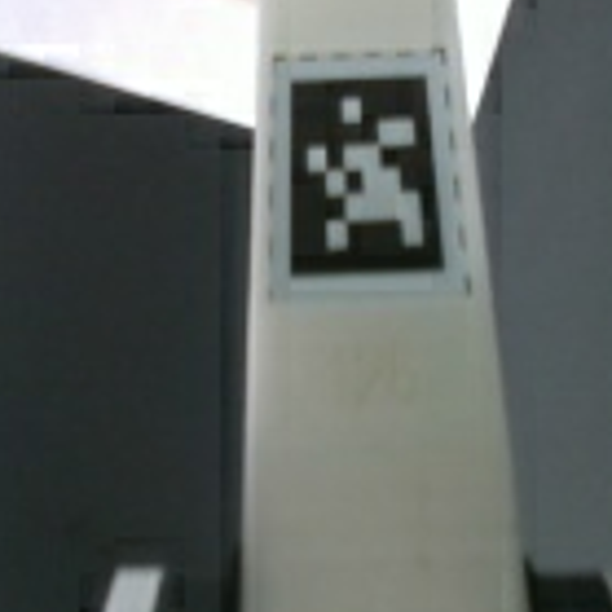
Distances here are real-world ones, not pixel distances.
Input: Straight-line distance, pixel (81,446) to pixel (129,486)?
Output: about 2.2 centimeters
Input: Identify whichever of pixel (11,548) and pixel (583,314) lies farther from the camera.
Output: pixel (11,548)
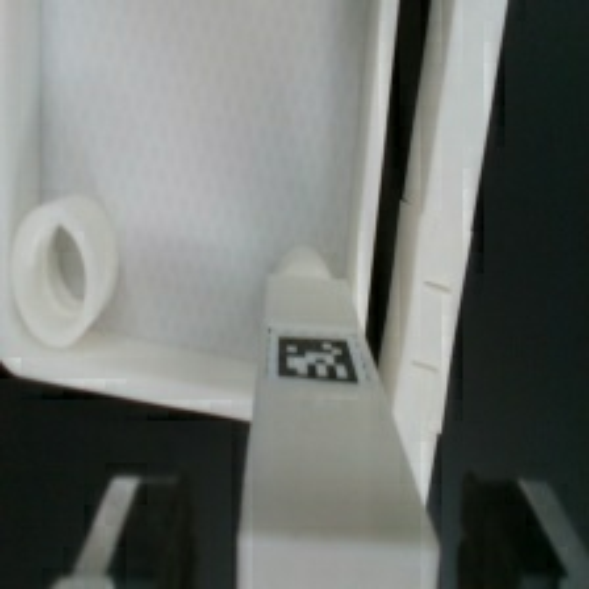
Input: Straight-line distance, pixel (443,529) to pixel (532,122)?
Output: about 12.3 centimeters
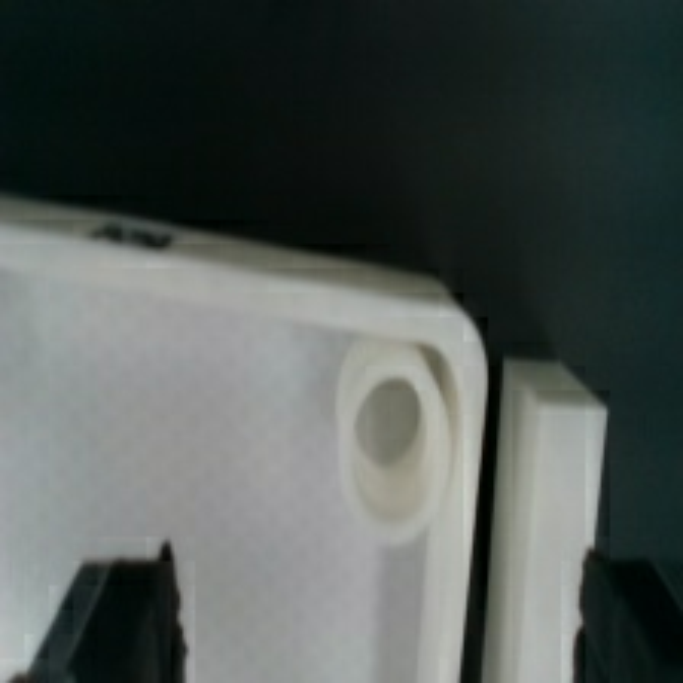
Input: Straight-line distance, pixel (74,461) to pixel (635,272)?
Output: about 19.7 centimeters
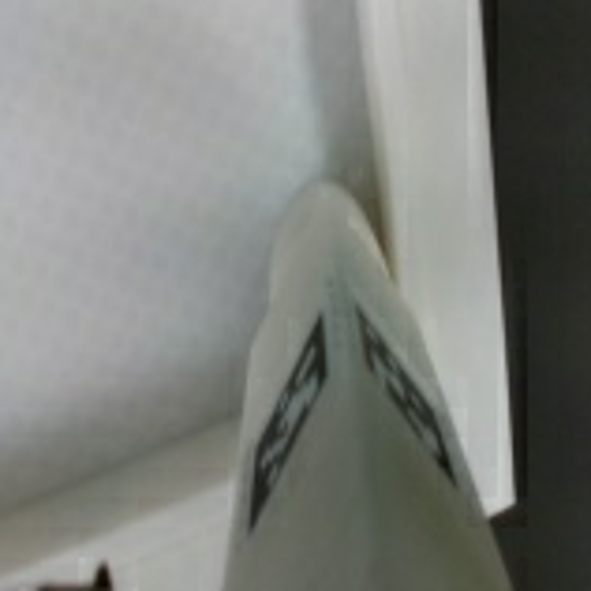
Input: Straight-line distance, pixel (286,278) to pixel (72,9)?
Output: about 7.2 centimeters
